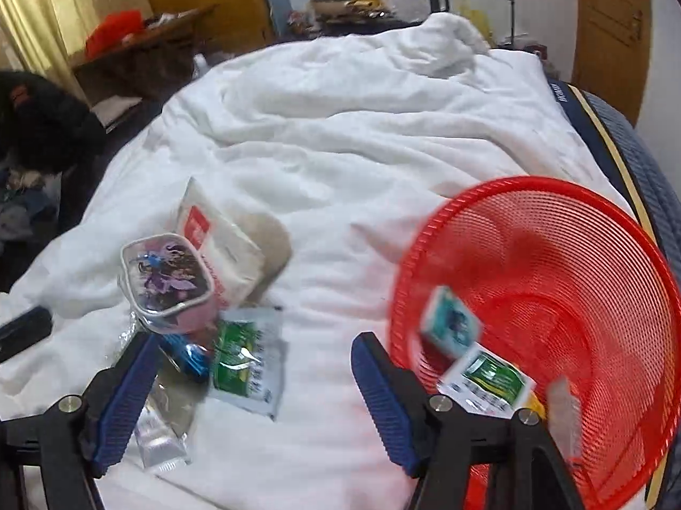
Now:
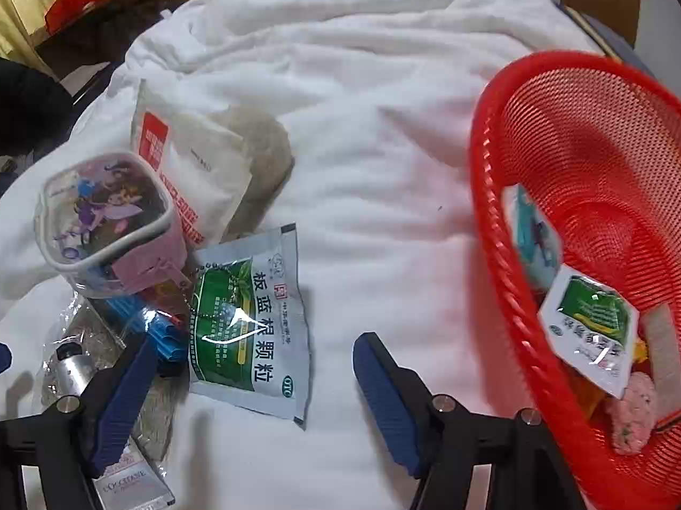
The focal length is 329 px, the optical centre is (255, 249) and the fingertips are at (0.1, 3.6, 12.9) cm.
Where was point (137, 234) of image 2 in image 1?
[192, 302]
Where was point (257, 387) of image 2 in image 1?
[250, 395]
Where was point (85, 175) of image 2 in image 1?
[152, 250]
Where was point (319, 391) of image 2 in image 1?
[286, 401]
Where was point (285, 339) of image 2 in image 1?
[268, 369]
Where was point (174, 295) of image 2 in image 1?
[206, 336]
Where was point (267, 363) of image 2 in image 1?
[257, 381]
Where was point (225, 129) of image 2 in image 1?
[249, 239]
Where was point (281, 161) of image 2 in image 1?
[282, 255]
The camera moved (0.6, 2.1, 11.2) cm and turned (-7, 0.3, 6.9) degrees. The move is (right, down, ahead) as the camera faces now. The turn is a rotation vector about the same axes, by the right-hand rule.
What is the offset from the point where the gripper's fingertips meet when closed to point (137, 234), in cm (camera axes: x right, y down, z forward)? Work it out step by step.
Same point in image 1: (192, 302)
Lens distortion: too large to triangulate
Depth by eye ≈ 13.5 cm
Right of the camera ≈ -5.1 cm
Down from the camera ≈ -0.6 cm
Offset = (right, down, depth) - fingertips = (-5.1, -0.6, 13.5) - (0.1, 3.6, 12.9) = (-5.2, -4.2, 0.6) cm
If I closed now, would that point be between the fingertips? no
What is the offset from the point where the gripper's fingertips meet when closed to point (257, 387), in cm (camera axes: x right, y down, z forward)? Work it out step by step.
Same point in image 1: (250, 395)
Lens distortion: too large to triangulate
Depth by eye ≈ 14.0 cm
Right of the camera ≈ 0.1 cm
Down from the camera ≈ 6.3 cm
Offset = (right, down, depth) - fingertips = (0.1, 6.3, 14.0) - (0.1, 3.6, 12.9) = (0.0, 2.7, 1.1) cm
If I closed now, would that point be between the fingertips? no
